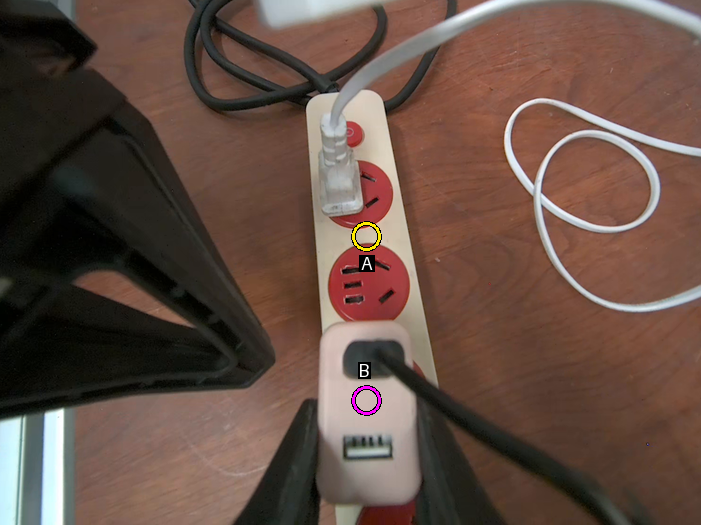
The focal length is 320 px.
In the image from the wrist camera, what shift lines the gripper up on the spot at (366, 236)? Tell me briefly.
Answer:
The move is 0.3 cm left and 2.1 cm up.
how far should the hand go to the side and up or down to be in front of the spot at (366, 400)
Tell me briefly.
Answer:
Jog 0.1 cm left and 2.2 cm up.
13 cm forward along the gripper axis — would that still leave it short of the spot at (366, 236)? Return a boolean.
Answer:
false
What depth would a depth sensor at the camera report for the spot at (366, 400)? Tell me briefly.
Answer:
Approximately 7.5 cm.
